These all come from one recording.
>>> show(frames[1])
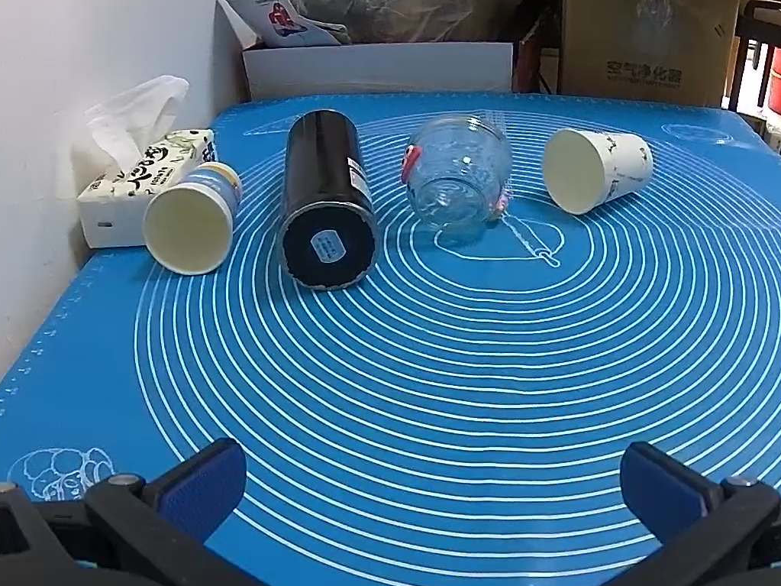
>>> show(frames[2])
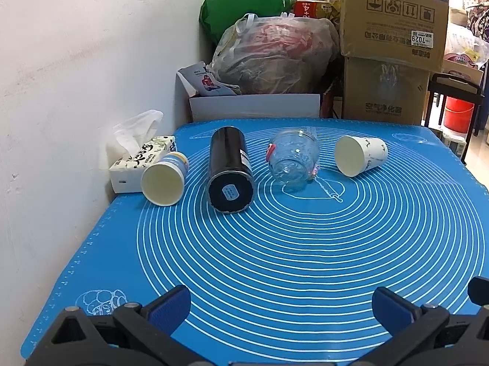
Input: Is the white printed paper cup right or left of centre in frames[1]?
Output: right
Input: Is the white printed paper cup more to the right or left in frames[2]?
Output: right
